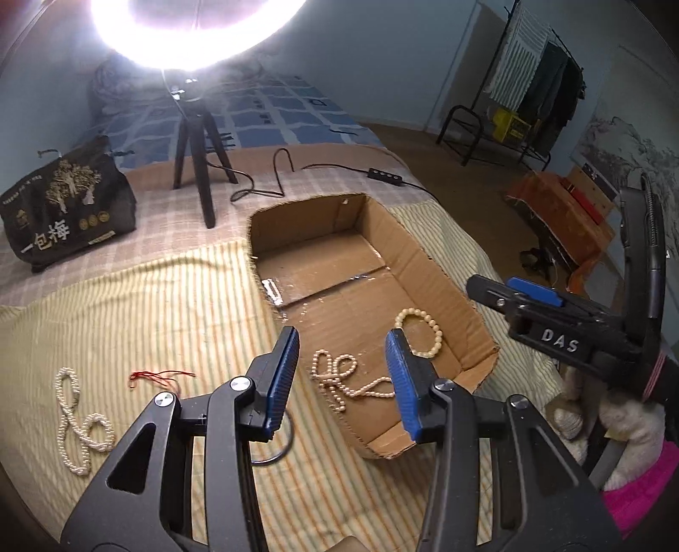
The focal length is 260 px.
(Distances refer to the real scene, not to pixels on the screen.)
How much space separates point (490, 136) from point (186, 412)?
2249 millimetres

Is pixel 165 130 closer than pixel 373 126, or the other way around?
pixel 165 130

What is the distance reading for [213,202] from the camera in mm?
360

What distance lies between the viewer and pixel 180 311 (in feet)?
0.787

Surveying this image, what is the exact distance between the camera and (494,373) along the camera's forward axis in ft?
0.894

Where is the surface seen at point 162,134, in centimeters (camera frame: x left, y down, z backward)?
(46.4, -34.9, -49.8)

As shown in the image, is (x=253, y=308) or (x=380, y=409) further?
(x=253, y=308)

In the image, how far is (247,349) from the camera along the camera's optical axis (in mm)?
235

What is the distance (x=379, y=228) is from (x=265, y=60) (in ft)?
3.065

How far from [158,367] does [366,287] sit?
0.815 feet

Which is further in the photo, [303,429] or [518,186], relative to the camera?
[518,186]

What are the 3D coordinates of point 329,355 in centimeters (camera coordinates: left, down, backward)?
(1.1, 8.4, -24.6)

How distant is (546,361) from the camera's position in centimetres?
30.2

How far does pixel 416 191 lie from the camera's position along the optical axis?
0.495 m

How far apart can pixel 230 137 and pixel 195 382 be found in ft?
1.804

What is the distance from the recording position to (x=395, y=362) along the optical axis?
0.095 meters

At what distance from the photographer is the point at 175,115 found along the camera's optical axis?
1.936 feet
